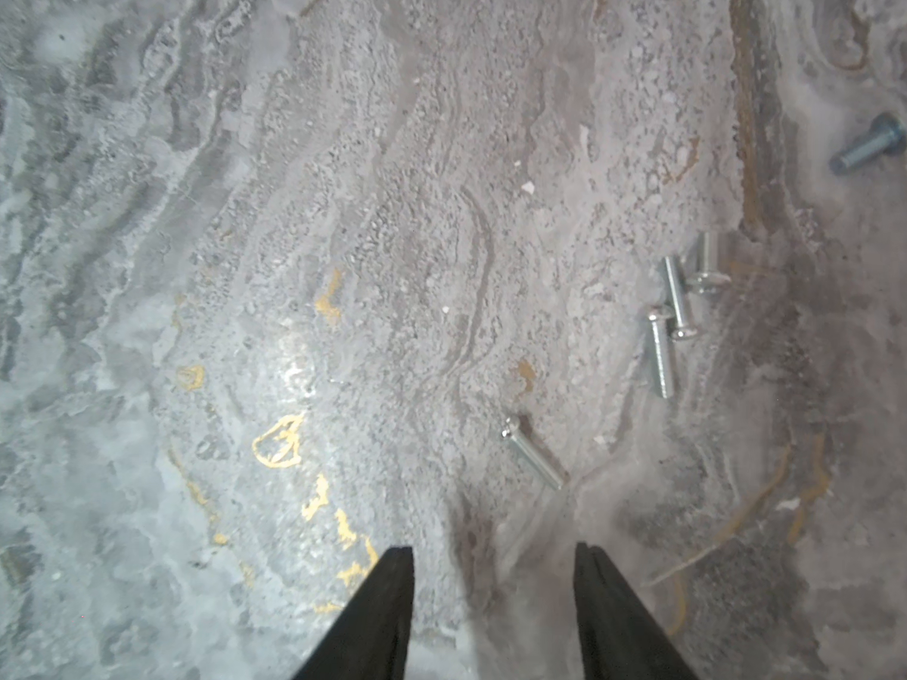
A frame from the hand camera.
The fingertips would draw even with the screw near column 887, row 139 after a forward move of 6.2cm.
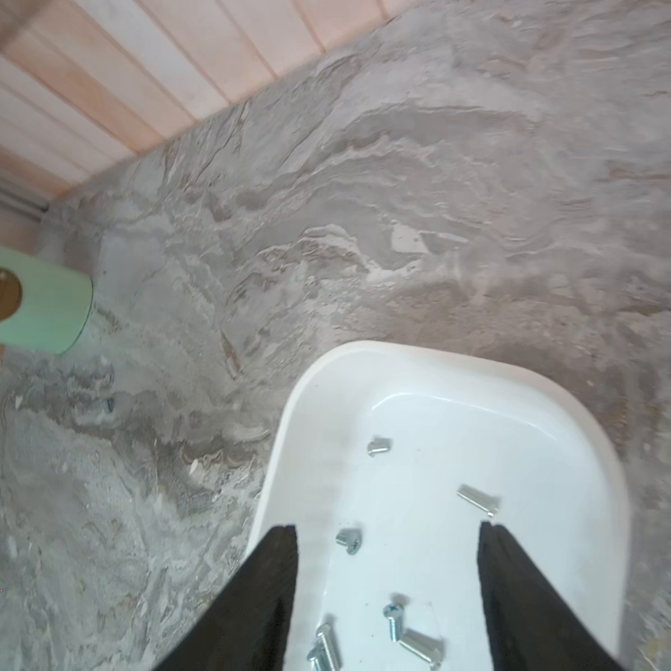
The fingertips would draw even with the screw near column 395, row 613 after a forward move of 6.3cm.
